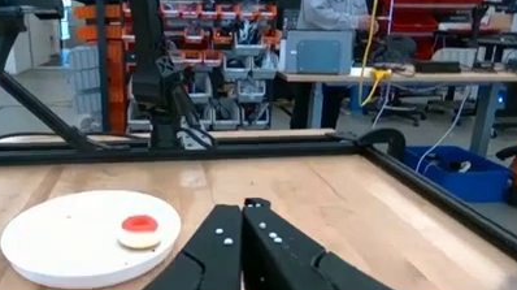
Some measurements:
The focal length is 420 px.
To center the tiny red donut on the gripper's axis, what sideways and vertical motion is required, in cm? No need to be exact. left 8 centimetres, down 19 centimetres
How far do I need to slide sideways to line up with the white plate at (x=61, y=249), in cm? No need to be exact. left 16 centimetres
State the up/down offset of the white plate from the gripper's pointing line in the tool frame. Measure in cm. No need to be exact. down 21 centimetres
